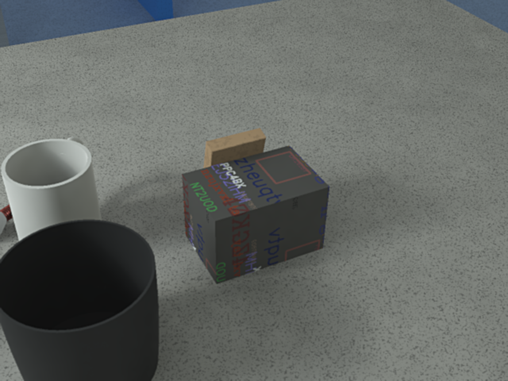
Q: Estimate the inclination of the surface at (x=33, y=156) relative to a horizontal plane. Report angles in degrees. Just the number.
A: 90
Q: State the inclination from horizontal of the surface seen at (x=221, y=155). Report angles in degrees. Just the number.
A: 76
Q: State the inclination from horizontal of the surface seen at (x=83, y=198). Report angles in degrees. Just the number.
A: 90
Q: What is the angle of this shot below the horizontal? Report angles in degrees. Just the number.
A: 37
